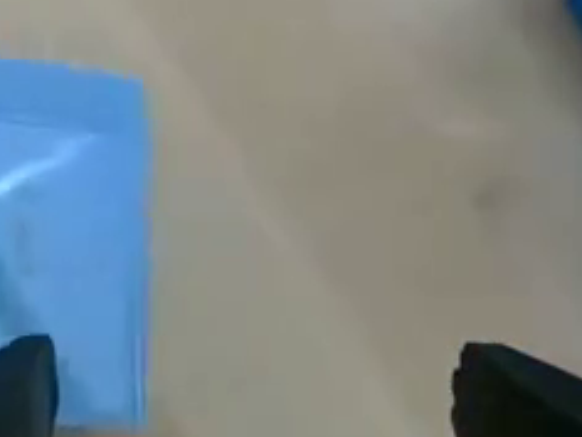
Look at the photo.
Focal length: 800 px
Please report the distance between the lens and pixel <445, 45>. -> That's 20.0 cm.
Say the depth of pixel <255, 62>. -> Maybe 17.1 cm.
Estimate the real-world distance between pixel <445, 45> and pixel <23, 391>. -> That's roughly 14.5 cm.
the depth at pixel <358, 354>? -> 17.0 cm or so.
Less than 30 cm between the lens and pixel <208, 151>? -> yes
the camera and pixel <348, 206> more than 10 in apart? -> no
